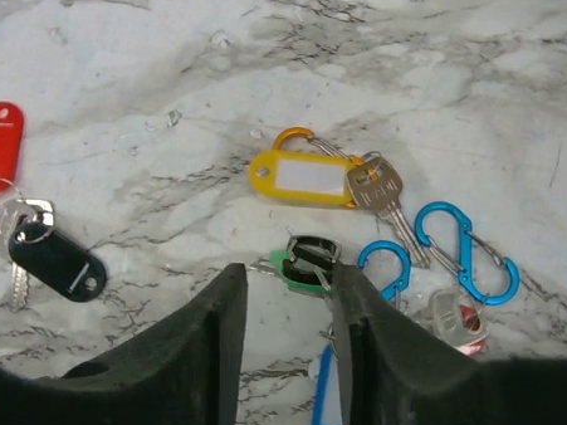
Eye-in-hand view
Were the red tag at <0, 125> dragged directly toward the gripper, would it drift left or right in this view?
right

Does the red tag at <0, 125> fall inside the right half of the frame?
no

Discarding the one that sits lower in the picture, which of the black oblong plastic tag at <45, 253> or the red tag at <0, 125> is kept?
the red tag

